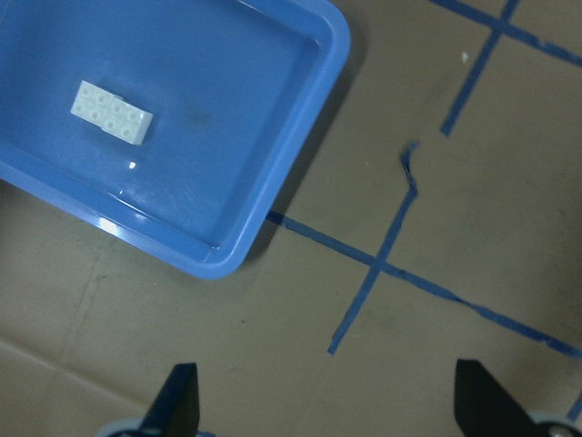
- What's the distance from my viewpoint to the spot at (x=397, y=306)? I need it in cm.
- 40.5 centimetres
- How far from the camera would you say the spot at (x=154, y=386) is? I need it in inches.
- 17.1 inches
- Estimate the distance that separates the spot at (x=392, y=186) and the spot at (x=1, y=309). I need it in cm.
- 41.7 centimetres
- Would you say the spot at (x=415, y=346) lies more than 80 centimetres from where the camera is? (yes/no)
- no
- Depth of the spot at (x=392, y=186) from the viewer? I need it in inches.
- 15.4 inches
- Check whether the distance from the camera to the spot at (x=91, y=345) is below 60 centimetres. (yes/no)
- yes
